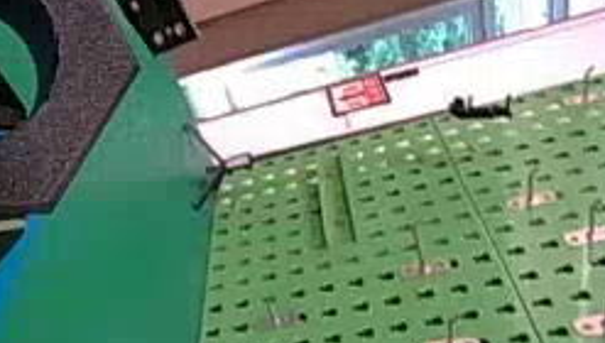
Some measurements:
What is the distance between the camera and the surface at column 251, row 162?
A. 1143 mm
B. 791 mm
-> A
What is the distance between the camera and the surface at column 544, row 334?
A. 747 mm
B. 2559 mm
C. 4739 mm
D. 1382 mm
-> A
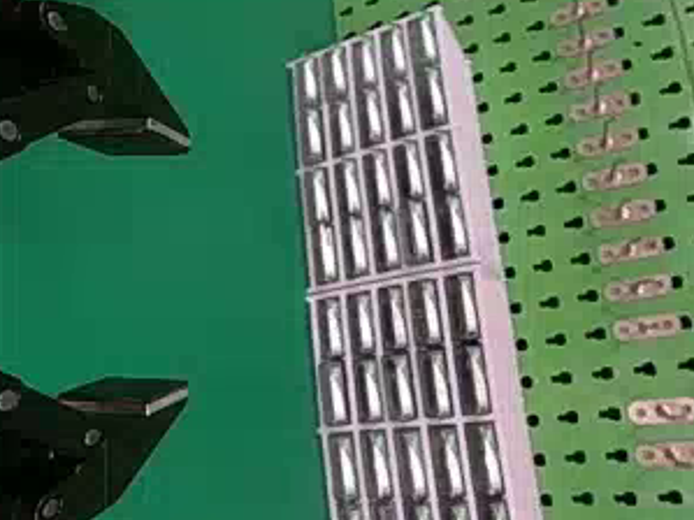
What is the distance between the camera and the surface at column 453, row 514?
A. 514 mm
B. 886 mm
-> A
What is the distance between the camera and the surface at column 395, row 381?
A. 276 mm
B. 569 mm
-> B
